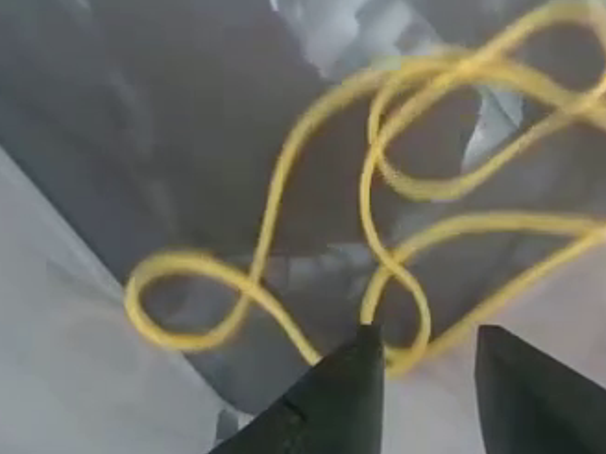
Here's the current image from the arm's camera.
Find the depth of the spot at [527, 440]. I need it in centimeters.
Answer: I'd estimate 7.6 cm.
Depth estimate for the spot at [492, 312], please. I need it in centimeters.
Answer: Depth: 14.8 cm.
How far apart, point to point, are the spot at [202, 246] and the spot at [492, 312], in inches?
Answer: Straight line: 2.9 in.
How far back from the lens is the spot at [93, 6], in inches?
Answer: Maybe 4.7 in.
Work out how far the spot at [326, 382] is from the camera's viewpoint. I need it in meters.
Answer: About 0.080 m from the camera.
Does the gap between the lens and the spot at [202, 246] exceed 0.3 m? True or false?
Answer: false
